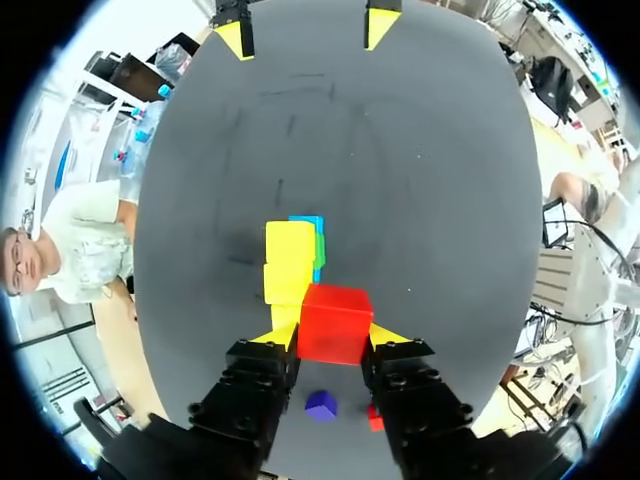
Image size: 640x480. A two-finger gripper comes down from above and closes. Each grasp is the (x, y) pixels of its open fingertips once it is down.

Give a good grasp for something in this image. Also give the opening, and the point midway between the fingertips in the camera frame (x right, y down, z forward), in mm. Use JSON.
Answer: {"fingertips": [[315, 383], [332, 419]], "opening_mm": 79, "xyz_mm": [-7, 216, 227]}

